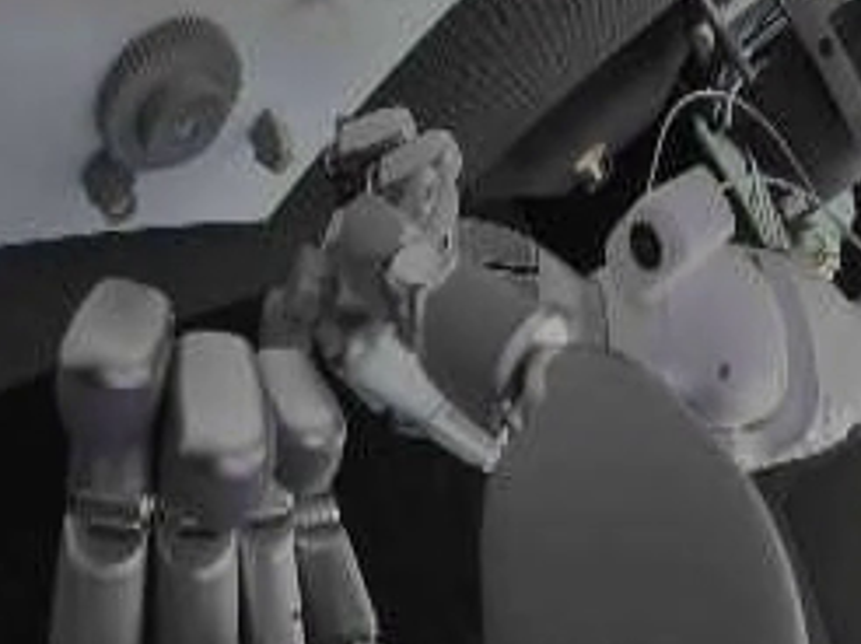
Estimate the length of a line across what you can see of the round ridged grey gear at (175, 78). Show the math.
Physical size ≈ 5.5 cm
Edge pixels: (131, 166), (205, 19)
Apparent size = √((205 - 131)² + (166 - 19)²) = 165 px
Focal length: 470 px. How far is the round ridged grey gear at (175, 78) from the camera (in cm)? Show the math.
Distance from the camera = focal length × physical size / apparent size = 470 × 5.5 / 165 = 15.7 cm
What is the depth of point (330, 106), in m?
0.261
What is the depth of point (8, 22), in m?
0.094
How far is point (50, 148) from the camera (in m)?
0.143
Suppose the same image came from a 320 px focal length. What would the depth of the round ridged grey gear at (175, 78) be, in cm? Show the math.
Distance from the camera = focal length × physical size / apparent size = 320 × 5.5 / 165 = 10.7 cm
